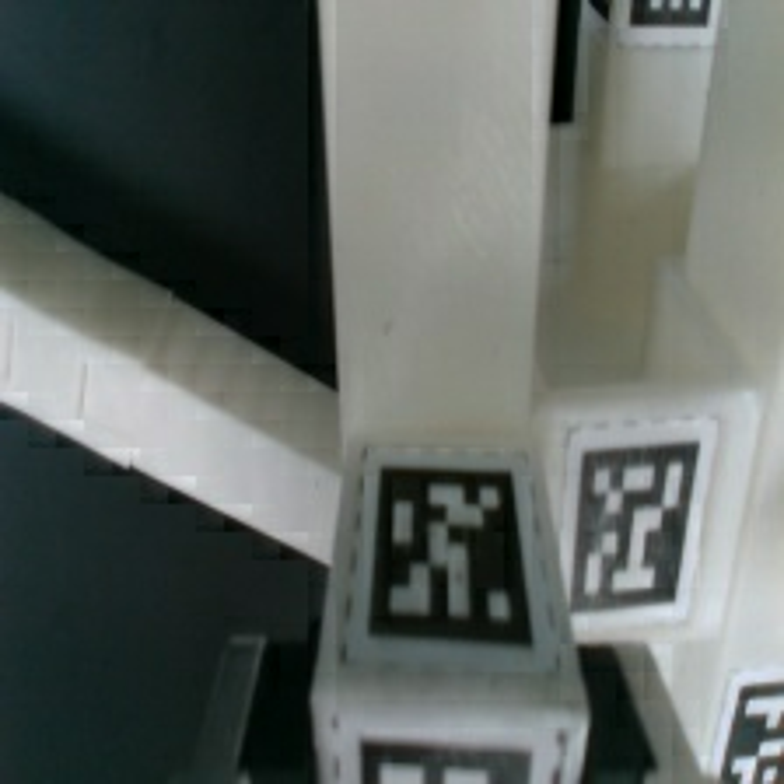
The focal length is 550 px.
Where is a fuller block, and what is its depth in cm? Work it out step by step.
Position in the image: (446, 652)
Endpoints: (327, 616), (565, 616)
Span in the image = 565 - 327 = 238 px
True span ≈ 2.8 cm
Distance = focal length × true span / span in the image = 550 × 2.8 / 238 = 6.5 cm
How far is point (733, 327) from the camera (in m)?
0.100
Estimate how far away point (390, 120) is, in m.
0.076
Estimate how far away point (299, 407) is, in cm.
18.5
